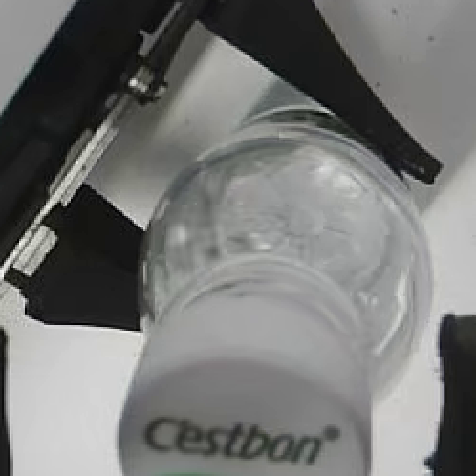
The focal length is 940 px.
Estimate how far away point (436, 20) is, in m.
0.27
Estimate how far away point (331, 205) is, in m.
0.17
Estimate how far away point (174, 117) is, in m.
0.30
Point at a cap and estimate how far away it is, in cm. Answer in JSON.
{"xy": [241, 446], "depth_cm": 11.3}
